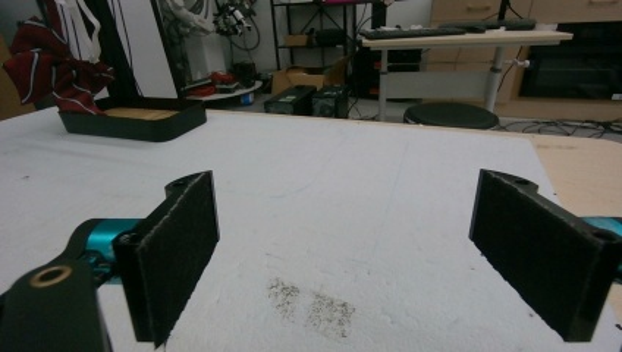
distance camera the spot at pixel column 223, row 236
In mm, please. 226 millimetres
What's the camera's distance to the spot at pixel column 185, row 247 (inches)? 3.1 inches
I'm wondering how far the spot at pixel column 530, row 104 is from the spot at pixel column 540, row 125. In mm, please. 167 millimetres
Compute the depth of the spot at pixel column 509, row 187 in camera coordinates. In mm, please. 87 millimetres
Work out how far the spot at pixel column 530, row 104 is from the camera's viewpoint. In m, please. 2.164 metres
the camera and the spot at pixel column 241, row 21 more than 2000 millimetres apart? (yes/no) yes
